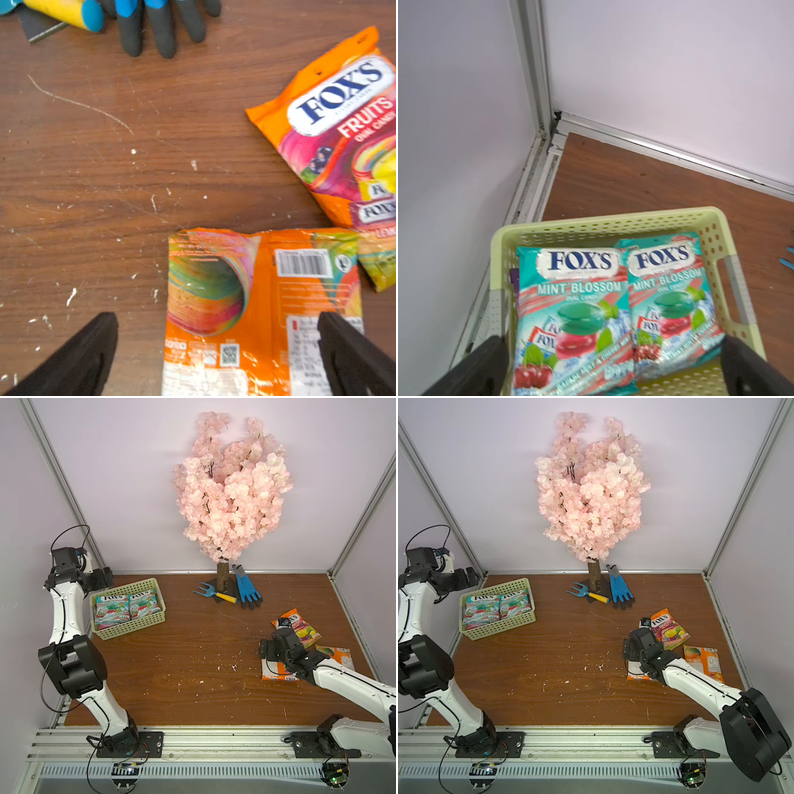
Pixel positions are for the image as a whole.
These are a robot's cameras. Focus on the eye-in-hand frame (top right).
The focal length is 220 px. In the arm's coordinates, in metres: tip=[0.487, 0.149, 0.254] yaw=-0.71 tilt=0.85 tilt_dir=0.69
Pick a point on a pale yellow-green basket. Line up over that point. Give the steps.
Pale yellow-green basket: at (602, 219)
Spot straight below the gripper: (583, 315)
Offset right in the image ≈ 0.019 m
Offset up in the image ≈ 0.102 m
Image right, in the arm's axes = (cos(yaw), sin(yaw)) = (cos(-0.71), sin(-0.71)) = (0.758, -0.652)
Image up, in the arm's axes = (-sin(yaw), cos(yaw)) = (0.652, 0.758)
Move = offset right × image right + offset up × image up = 0.019 × (0.758, -0.652) + 0.102 × (0.652, 0.758) = (0.081, 0.065) m
New position = tip + move = (0.487, 0.149) + (0.081, 0.065) = (0.568, 0.214) m
Distance to move = √(0.081² + 0.065²) = 0.104 m
Already lined up (within 0.02 m)? 0.104 ≥ 0.02, so no
